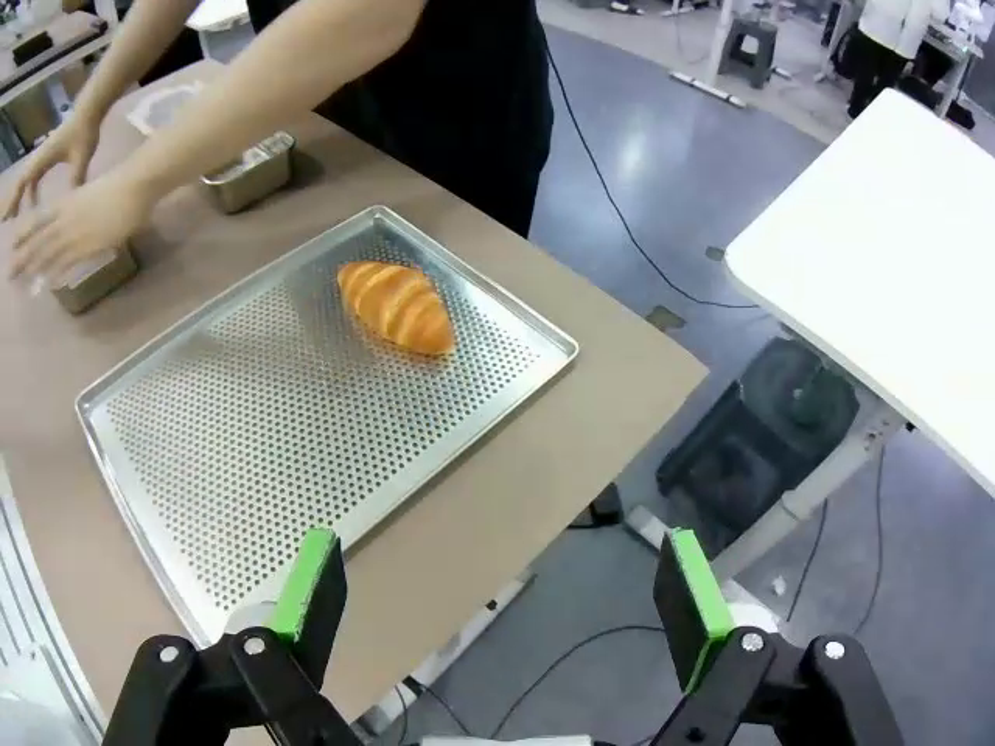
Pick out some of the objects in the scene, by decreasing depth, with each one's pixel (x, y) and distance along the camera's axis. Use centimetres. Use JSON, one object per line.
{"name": "gray plastic stool", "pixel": [757, 69], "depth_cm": 280.0}
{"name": "white table", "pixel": [879, 257], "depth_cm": 64.7}
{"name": "golden bread loaf", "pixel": [400, 303], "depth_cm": 48.9}
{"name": "perforated metal tray", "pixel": [266, 415], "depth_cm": 46.5}

